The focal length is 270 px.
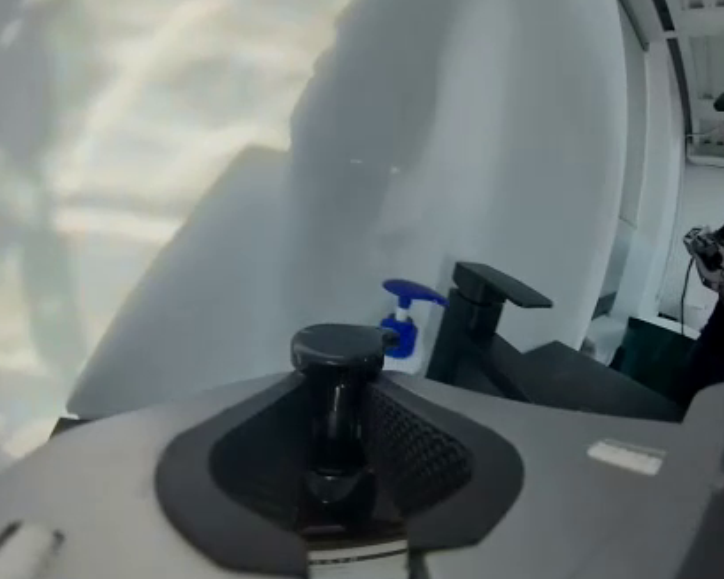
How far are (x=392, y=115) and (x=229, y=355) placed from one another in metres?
0.262

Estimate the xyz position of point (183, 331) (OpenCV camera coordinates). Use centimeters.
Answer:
(-14.8, 4.0, 19.8)

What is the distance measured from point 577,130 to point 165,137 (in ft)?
1.981

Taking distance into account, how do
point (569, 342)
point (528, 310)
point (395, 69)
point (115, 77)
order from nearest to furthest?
1. point (115, 77)
2. point (395, 69)
3. point (528, 310)
4. point (569, 342)

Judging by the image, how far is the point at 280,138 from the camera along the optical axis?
0.579 ft

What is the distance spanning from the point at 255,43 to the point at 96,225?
7.23 inches

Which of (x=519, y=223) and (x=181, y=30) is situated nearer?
(x=181, y=30)

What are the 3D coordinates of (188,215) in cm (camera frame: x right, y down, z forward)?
(-12.8, -5.2, 16.8)

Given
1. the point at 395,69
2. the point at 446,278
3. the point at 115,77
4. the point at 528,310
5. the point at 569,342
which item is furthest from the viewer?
the point at 569,342

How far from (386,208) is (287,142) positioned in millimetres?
107

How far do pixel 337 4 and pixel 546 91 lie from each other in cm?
33.6

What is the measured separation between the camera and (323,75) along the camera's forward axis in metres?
0.170

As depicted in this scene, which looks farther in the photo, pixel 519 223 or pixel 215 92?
pixel 519 223

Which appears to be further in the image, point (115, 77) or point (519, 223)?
point (519, 223)

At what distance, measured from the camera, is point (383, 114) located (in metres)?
0.204

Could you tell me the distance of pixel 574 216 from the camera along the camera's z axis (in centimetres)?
42.6

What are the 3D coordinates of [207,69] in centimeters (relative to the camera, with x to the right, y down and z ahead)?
(-10.9, -15.5, 13.3)

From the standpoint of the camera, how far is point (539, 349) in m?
0.489

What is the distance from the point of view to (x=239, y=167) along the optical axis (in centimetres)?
17.2

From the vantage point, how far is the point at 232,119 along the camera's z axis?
0.510 feet

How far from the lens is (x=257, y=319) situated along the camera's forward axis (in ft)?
0.733

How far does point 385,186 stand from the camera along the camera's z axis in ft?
0.759

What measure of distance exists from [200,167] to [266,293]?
0.114 m
